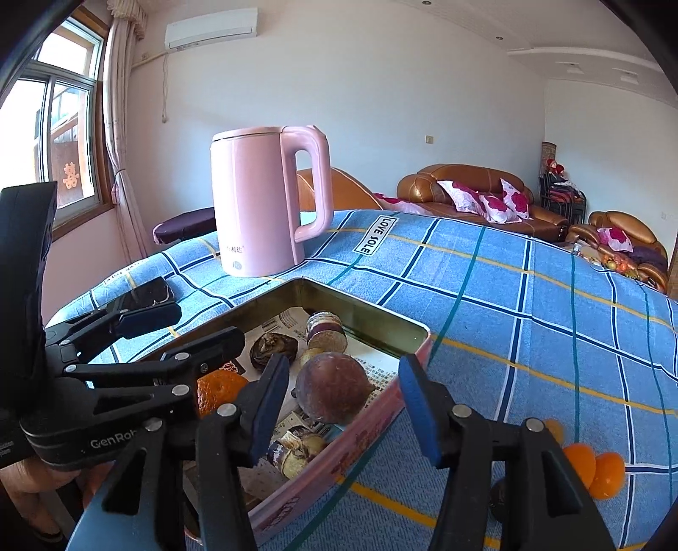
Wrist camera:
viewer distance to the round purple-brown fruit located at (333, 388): 14.5 centimetres
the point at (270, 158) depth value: 30.4 centimetres
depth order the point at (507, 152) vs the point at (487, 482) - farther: the point at (507, 152)
